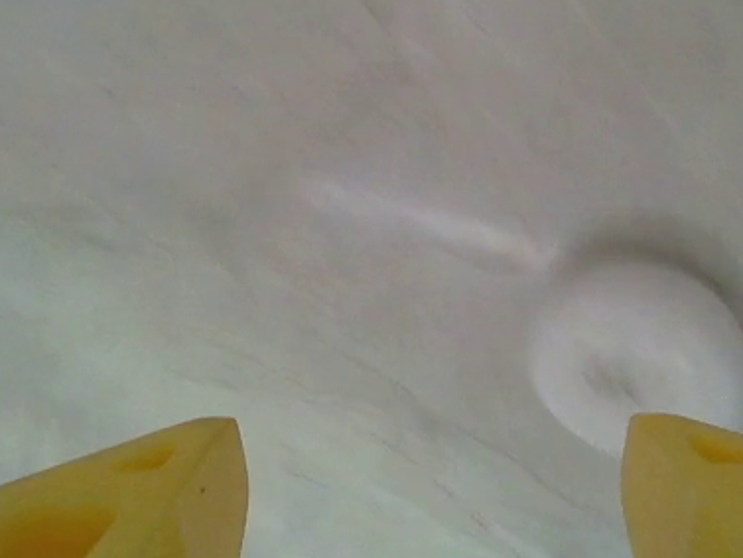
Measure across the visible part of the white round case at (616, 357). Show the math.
Real span ≈ 4.8 cm
Edges: (531, 378), (740, 327)
Apparent span = √((740 − 531)² + (378 − 327)²) = 215 px
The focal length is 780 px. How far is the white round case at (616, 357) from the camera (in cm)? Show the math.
Depth = focal length × real span / apparent span = 780 × 4.8 / 215 = 17.4 cm
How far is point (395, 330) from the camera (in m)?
0.219
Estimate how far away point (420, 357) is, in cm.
21.8
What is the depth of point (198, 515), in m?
0.076
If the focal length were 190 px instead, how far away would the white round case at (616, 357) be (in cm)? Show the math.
Depth = focal length × real span / apparent span = 190 × 4.8 / 215 = 4.2 cm
